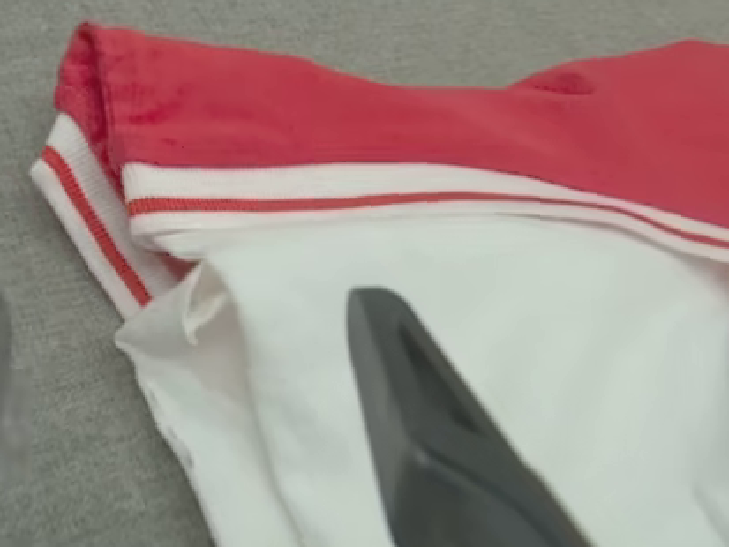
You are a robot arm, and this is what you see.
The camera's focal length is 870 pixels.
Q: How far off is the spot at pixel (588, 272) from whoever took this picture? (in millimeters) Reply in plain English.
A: 203 mm.
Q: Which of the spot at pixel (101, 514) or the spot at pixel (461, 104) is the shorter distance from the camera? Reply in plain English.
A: That's the spot at pixel (101, 514).
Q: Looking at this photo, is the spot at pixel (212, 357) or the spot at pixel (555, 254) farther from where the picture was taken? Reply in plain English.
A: I'd go with the spot at pixel (555, 254).
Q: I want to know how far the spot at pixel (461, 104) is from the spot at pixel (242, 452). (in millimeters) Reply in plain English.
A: I'd say 114 mm.
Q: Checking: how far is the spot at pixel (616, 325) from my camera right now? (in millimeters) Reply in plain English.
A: About 198 mm from the camera.
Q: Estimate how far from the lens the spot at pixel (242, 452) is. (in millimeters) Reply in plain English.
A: 156 mm.
